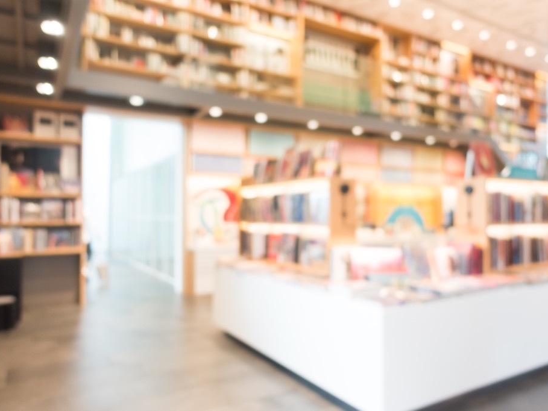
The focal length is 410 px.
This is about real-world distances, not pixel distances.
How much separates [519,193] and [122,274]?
7.59 metres

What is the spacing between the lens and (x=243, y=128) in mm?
7249

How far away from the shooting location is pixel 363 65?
810cm

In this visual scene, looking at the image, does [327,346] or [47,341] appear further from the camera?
[47,341]

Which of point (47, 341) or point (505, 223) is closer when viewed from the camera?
point (505, 223)

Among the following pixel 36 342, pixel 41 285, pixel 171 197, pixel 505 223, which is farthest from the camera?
pixel 171 197

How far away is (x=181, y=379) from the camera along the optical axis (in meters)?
3.16

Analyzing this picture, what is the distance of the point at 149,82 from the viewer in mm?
5709

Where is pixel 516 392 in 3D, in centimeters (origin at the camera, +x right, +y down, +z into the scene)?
(171, 132, 283)

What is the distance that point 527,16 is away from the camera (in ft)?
26.2

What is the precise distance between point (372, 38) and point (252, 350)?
286 inches

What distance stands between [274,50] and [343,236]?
5.35 metres

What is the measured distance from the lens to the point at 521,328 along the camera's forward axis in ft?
9.79

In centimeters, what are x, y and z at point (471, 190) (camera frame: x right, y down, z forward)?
(165, -12, 336)

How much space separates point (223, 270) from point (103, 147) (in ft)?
34.0

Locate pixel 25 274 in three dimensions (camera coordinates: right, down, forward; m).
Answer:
(-3.50, 0.97, 5.84)

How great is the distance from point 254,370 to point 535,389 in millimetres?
2090

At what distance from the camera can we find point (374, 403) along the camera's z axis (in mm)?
2361

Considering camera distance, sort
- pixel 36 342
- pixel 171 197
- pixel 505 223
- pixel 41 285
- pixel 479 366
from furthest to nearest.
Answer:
pixel 171 197 > pixel 41 285 > pixel 36 342 > pixel 505 223 > pixel 479 366

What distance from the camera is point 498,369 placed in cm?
284

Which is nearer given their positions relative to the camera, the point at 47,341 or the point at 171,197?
the point at 47,341

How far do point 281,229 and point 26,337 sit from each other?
292 centimetres

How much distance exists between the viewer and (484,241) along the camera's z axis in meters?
3.26
